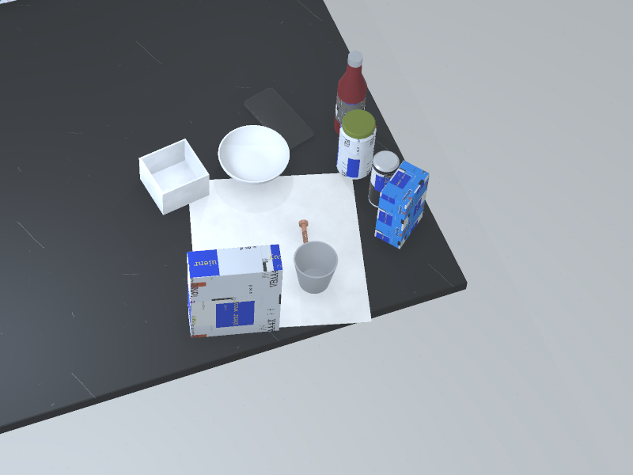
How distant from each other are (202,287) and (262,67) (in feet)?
2.338

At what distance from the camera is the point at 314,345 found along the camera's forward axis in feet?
14.339

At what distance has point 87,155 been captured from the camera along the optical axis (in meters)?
3.739

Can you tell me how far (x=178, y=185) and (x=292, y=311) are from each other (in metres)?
0.378

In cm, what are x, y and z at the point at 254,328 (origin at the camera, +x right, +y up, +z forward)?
(-12.1, -17.8, 350.6)

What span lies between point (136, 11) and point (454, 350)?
1.142 m

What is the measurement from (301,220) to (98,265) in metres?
0.419

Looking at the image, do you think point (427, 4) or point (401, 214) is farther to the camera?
point (427, 4)

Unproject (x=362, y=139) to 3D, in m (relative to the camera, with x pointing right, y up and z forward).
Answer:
(0.093, 0.196, 3.625)

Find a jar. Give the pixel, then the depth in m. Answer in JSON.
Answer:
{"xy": [356, 144], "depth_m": 3.631}

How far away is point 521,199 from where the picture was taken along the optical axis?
4646mm

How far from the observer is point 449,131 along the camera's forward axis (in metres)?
4.757

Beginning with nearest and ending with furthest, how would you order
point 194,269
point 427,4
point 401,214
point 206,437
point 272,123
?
point 194,269 < point 401,214 < point 272,123 < point 206,437 < point 427,4

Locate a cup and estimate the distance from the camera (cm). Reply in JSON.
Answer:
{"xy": [315, 265], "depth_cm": 359.9}

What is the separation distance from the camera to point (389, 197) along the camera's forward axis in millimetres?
3530

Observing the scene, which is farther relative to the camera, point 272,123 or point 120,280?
point 272,123

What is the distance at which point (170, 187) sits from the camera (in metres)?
3.699

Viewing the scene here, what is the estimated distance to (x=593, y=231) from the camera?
15.092ft

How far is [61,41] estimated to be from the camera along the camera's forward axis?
3.907m
